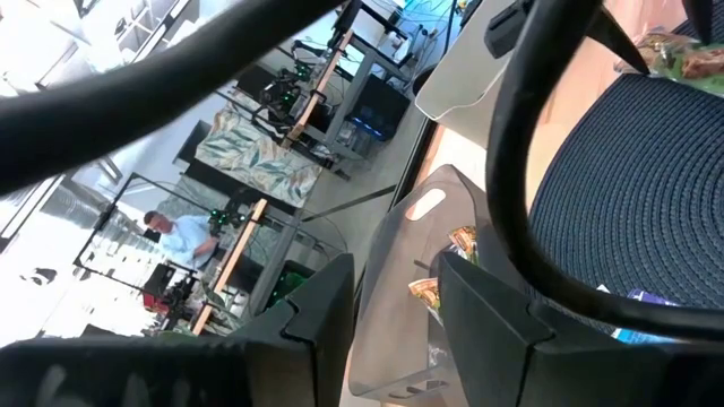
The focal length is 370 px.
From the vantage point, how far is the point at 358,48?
138.71 inches

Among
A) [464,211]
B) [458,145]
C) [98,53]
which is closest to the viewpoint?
[464,211]

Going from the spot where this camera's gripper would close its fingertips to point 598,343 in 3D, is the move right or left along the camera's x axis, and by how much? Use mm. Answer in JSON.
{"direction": "right", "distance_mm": 26}

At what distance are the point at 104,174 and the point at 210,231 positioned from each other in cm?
119.6

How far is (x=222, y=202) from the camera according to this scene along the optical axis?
3.585 meters

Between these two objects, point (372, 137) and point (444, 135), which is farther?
point (372, 137)

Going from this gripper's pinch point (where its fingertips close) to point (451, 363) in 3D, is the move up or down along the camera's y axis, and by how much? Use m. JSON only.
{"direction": "down", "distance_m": 0.083}

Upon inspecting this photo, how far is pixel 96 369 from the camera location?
1.38 inches

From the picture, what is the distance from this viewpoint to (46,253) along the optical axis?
323.8cm

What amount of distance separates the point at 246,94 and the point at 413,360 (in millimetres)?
3500

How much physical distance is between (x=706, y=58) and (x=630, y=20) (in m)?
0.148

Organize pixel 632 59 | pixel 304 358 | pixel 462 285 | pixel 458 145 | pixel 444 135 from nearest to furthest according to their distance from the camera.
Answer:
pixel 304 358 < pixel 462 285 < pixel 632 59 < pixel 458 145 < pixel 444 135

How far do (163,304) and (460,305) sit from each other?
356.6 centimetres

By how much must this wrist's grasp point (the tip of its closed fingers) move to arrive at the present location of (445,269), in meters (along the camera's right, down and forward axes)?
(0.011, -0.003, -0.013)

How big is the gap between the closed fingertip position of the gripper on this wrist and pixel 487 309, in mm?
40

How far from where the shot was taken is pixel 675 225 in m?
0.228

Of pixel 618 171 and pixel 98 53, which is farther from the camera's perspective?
pixel 98 53

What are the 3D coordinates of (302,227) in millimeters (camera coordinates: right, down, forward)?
(-595, 198, 3539)

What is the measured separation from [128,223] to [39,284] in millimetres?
875

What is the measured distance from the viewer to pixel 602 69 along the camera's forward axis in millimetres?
356

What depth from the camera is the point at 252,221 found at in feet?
9.457

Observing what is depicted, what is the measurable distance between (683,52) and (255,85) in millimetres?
3468

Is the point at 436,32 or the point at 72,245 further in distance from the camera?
the point at 436,32

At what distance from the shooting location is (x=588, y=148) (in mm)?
319

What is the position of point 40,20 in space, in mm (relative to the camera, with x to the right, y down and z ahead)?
(-2478, -1425, 2777)

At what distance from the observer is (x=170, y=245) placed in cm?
323.1

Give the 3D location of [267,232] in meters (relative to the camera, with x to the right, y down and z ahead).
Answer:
(-0.845, 0.219, 3.198)
